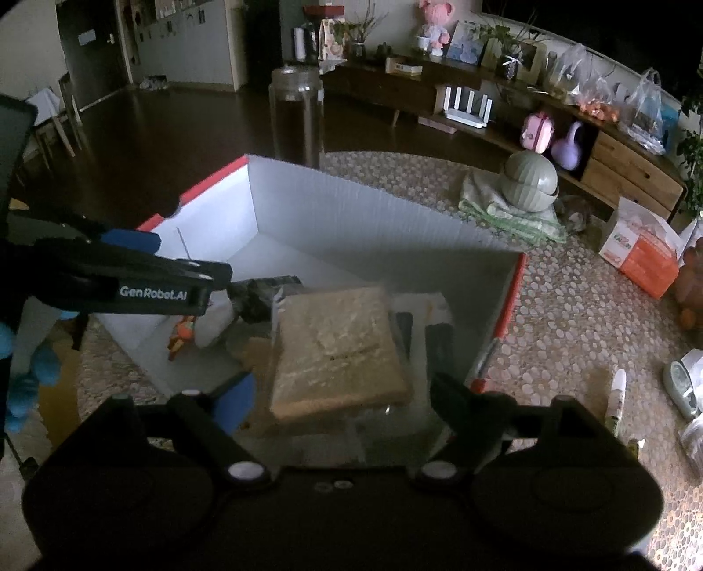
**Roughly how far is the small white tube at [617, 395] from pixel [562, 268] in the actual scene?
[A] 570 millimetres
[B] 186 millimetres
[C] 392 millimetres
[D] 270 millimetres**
[B]

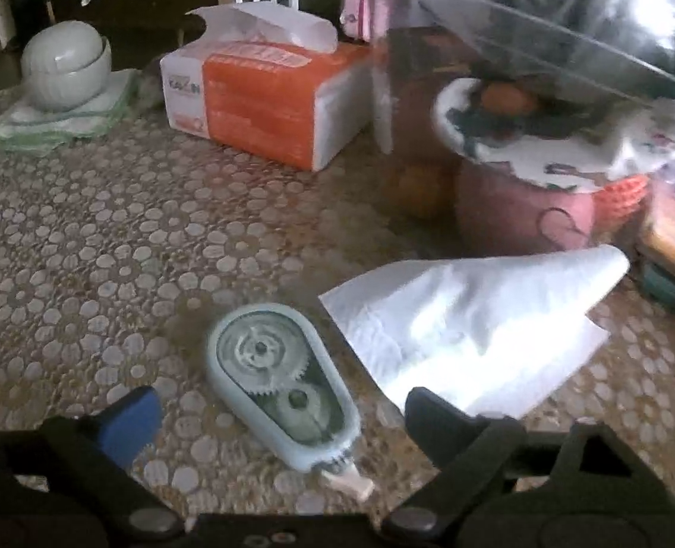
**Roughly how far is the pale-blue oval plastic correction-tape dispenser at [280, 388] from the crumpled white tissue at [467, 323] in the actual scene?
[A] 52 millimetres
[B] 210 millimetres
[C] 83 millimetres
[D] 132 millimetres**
[C]

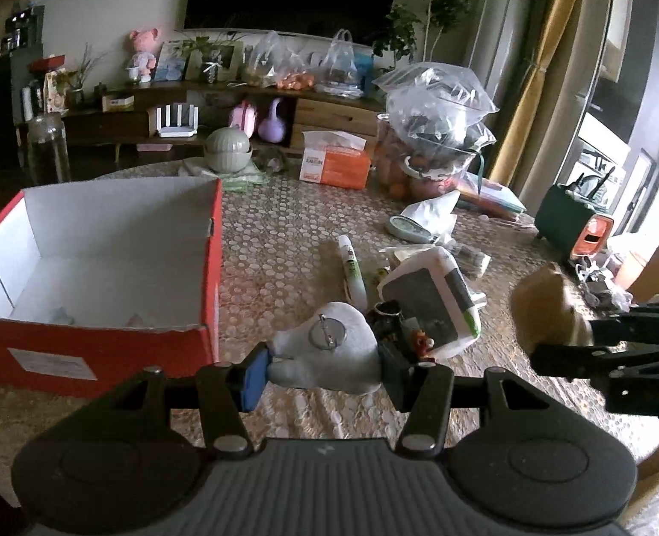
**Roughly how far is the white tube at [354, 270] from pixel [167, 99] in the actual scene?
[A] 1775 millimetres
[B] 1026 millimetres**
[A]

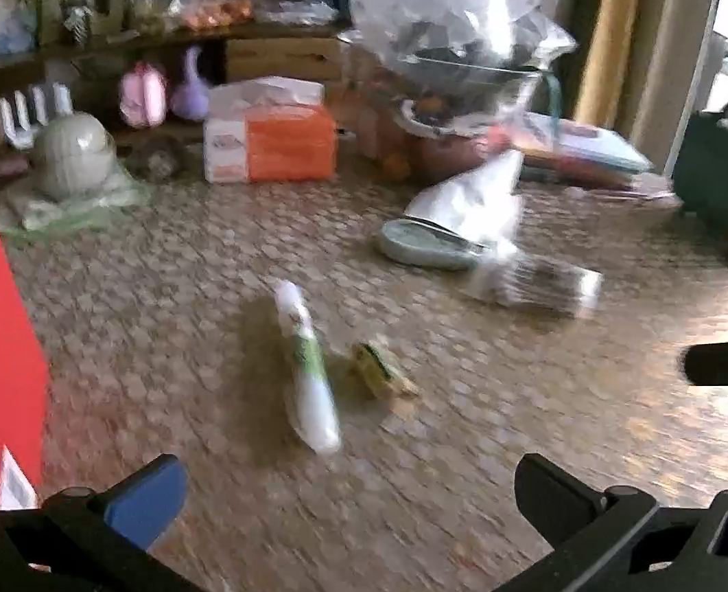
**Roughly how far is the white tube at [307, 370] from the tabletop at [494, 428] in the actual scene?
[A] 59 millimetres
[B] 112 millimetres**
[B]

